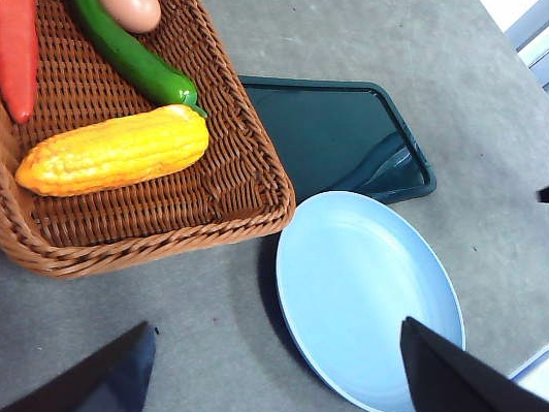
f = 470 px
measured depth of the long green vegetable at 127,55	15 in
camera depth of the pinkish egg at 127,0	16 in
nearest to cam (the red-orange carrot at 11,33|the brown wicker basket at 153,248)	the brown wicker basket
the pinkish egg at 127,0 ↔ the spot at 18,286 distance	10 in
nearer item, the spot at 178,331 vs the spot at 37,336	the spot at 37,336
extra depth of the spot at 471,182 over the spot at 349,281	8 in
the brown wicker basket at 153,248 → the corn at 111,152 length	3 in
